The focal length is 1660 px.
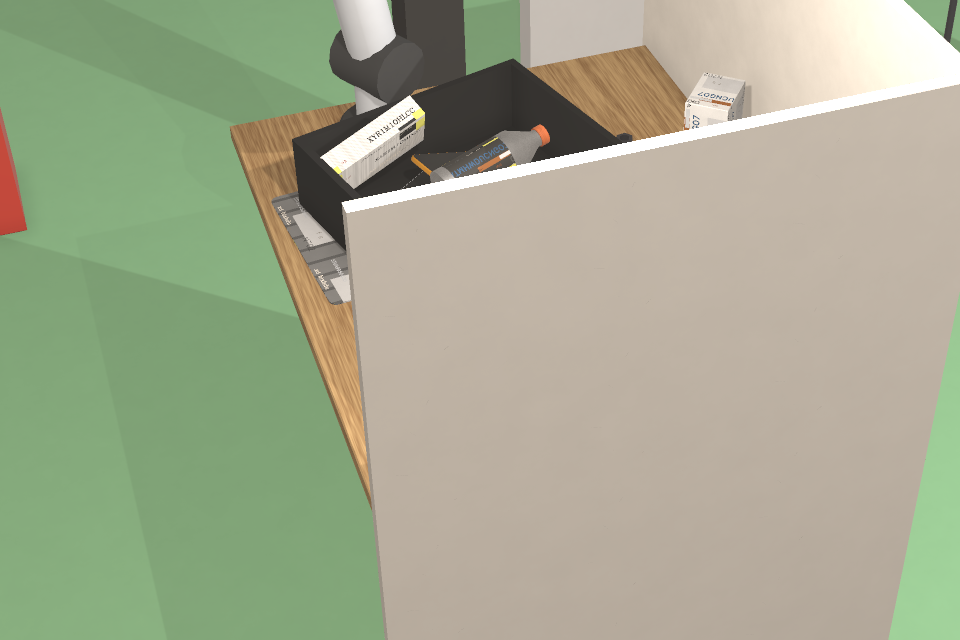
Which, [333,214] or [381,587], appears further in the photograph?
[333,214]

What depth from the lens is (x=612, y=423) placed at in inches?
79.97

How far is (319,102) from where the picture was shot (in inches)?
174.87

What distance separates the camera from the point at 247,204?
4093 millimetres

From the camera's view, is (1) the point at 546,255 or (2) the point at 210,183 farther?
(2) the point at 210,183

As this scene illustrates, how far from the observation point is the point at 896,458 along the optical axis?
2.251 metres

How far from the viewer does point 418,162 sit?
2520mm

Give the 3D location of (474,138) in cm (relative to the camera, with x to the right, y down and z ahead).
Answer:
(-0.9, -29.3, 267.9)

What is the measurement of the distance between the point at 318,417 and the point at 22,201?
3.720 feet

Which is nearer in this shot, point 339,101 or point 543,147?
point 543,147

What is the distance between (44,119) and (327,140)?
2.133 metres

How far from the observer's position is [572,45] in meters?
4.218

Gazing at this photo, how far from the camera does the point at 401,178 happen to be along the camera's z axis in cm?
260.5

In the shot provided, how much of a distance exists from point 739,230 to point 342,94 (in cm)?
270.4

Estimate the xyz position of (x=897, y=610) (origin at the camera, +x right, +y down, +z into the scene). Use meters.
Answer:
(0.771, 0.536, 3.060)

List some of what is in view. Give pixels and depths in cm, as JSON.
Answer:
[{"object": "box", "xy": [378, 143], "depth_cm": 246.1}]

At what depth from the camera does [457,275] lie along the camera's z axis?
5.931ft

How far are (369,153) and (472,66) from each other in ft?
7.074
